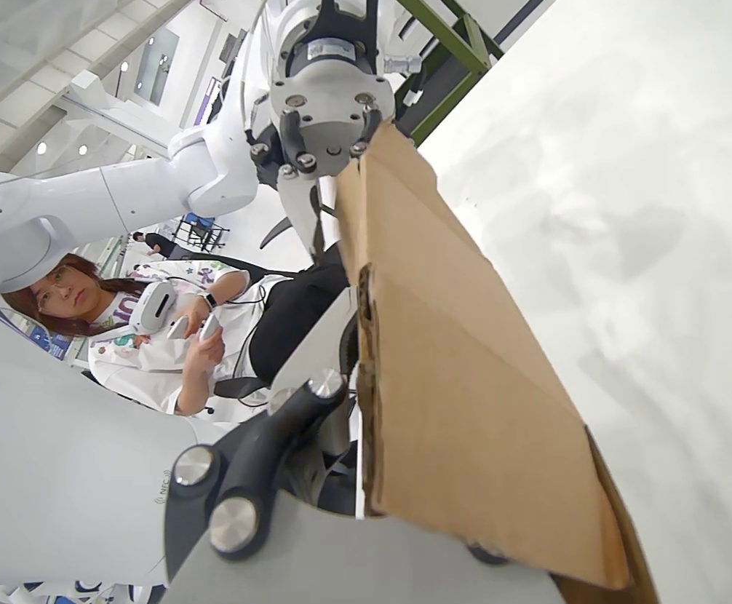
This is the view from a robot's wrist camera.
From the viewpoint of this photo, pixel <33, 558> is 33.1 cm away.
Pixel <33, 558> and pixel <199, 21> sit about 678.1 cm from each other.
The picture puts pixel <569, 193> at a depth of 29.9 cm.
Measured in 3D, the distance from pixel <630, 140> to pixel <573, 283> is 12.9 cm.
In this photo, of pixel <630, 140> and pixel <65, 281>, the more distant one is pixel <65, 281>.
